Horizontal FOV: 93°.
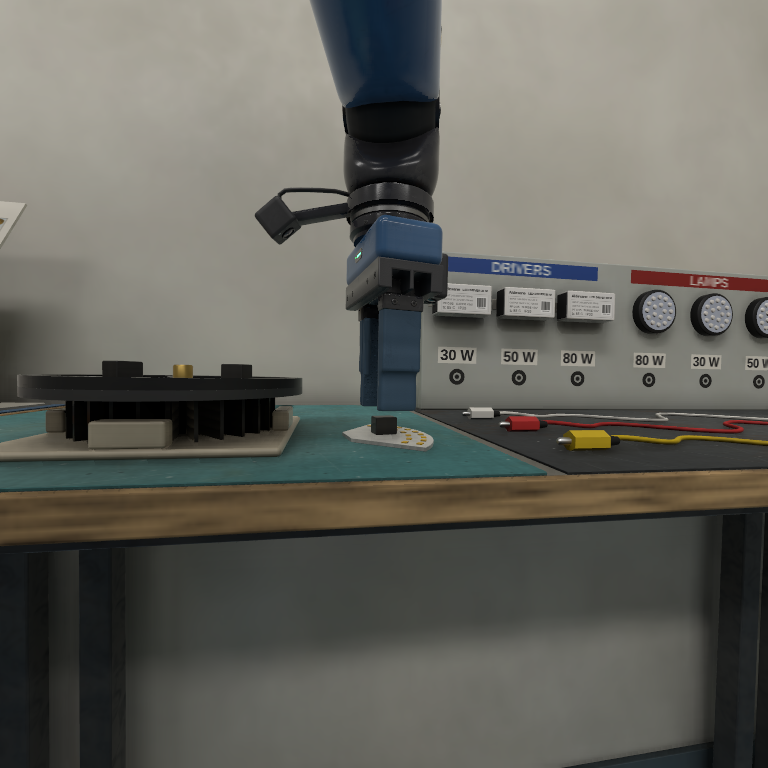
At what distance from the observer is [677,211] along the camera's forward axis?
0.711 metres

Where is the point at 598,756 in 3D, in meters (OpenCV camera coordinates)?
(0.423, 0.734, 0.716)

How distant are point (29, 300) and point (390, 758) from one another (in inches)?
37.85

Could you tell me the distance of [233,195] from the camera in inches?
22.80

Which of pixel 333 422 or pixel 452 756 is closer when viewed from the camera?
pixel 333 422

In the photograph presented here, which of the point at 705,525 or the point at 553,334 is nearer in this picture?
the point at 553,334

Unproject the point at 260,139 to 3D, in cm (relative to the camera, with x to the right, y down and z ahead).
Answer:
(-19.8, -39.3, 58.3)

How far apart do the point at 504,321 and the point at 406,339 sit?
0.340 metres

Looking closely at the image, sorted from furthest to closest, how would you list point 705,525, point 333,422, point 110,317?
point 705,525, point 110,317, point 333,422

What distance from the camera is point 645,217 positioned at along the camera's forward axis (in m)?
0.700

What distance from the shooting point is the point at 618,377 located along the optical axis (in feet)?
1.925

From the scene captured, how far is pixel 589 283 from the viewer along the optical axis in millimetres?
574

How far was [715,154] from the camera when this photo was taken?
722mm

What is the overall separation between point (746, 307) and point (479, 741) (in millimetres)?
912

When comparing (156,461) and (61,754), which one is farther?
(61,754)

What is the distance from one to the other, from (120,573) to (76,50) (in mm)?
770

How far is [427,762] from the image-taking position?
65.8 cm

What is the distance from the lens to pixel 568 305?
54.0 cm

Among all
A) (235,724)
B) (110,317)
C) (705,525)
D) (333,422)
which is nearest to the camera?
(333,422)

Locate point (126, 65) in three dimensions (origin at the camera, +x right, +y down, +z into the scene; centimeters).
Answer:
(-39.0, -48.2, 55.0)

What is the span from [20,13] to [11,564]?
2.546 feet

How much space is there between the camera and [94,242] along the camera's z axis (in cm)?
54.9

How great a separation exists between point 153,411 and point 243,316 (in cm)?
38.2
